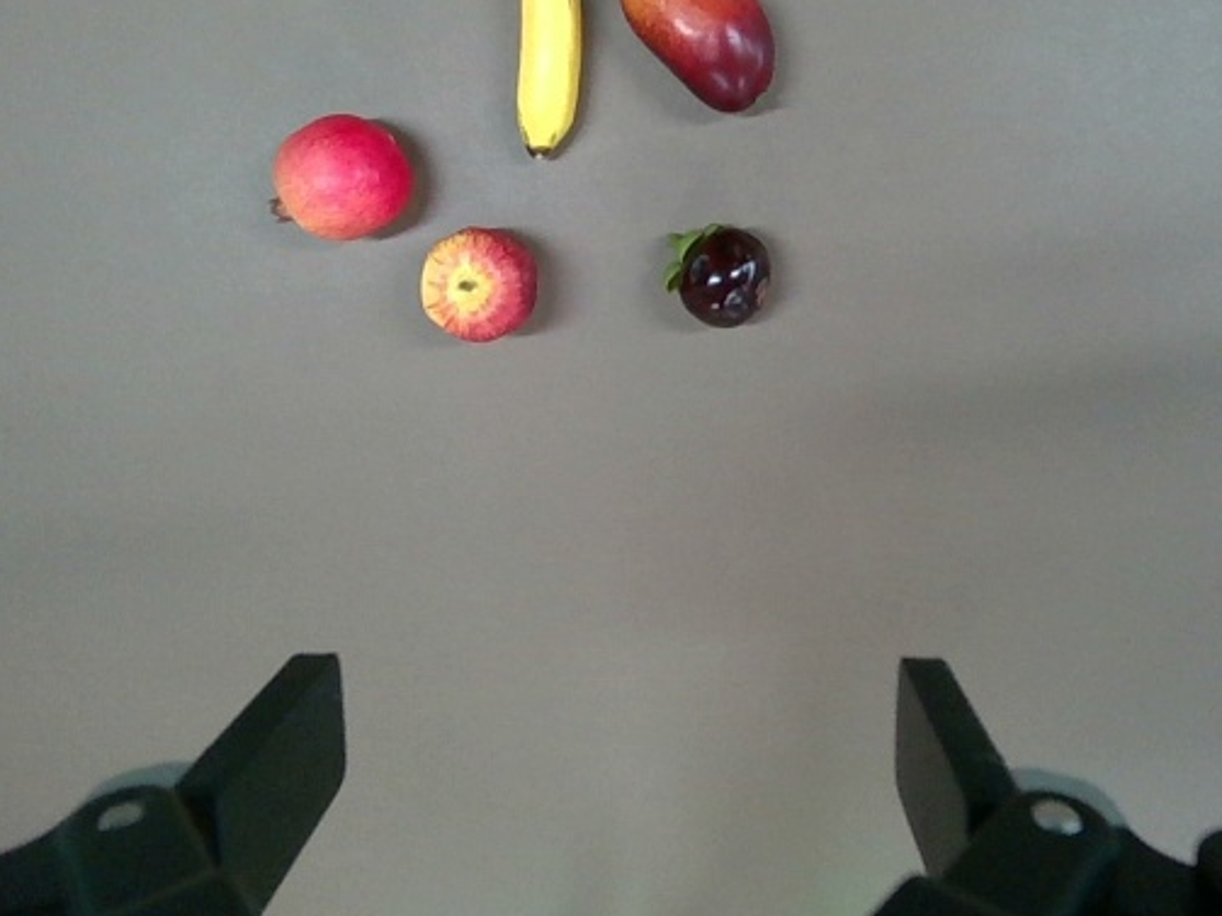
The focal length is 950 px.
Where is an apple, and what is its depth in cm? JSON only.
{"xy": [479, 273], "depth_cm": 55.9}
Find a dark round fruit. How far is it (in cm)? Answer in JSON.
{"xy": [722, 273], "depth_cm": 56.4}
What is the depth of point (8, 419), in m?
0.66
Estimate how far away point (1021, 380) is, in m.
0.61
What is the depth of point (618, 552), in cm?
65.1
